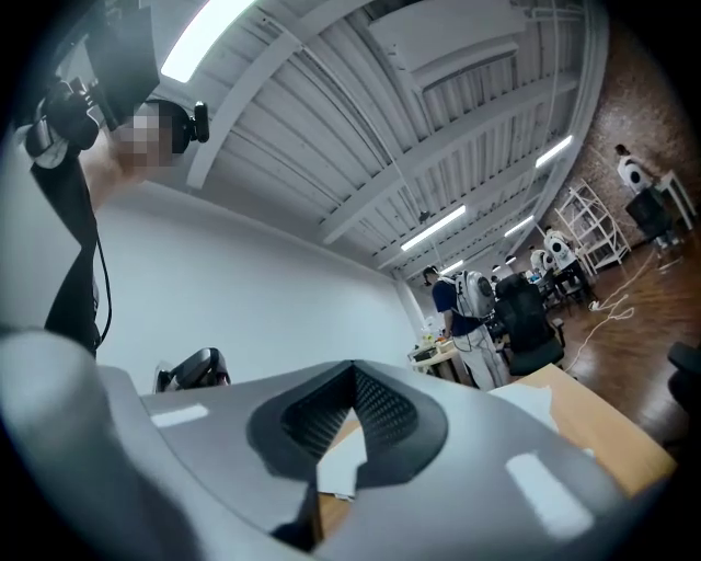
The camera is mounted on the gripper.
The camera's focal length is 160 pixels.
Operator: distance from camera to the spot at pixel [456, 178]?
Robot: ~2.33 meters
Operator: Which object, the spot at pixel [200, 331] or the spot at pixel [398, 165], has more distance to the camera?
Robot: the spot at pixel [398, 165]
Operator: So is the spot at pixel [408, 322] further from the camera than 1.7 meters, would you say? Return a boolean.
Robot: true
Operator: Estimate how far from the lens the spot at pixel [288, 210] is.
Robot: ~2.05 meters
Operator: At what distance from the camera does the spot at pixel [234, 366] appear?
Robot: ~0.90 meters
